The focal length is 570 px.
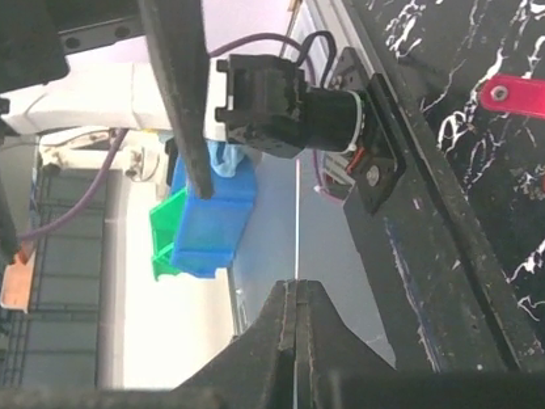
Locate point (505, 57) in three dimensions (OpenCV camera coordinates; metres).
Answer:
(0.159, -0.101, 0.380)

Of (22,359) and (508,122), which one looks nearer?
(508,122)

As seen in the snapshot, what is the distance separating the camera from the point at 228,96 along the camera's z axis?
0.512 m

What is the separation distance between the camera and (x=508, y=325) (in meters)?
0.356

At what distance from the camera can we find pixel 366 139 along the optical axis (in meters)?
0.565

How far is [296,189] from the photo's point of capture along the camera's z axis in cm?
75.9

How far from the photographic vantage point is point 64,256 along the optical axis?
8.699ft

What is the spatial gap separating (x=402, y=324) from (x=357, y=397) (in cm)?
46.1

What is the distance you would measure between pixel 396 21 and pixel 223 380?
0.513 metres

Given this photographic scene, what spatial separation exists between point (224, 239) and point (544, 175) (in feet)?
2.387

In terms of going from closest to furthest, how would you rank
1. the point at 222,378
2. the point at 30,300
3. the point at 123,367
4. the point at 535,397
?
the point at 535,397, the point at 222,378, the point at 123,367, the point at 30,300

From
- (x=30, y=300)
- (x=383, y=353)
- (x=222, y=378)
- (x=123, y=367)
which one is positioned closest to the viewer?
(x=222, y=378)

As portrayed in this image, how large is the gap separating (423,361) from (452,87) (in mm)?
216

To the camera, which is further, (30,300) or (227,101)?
(30,300)

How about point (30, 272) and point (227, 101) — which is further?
point (30, 272)

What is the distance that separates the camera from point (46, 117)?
50.0 centimetres

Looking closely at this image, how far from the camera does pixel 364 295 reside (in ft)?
1.791

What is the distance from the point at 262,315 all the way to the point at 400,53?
0.460 m

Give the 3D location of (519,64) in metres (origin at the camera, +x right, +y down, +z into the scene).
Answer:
(0.163, -0.092, 0.366)

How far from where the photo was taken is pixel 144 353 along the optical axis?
232.5 centimetres

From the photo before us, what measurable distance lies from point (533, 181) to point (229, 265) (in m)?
0.775

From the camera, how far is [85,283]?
259.4 centimetres

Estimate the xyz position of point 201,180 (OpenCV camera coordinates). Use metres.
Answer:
(-0.024, -0.008, 0.198)
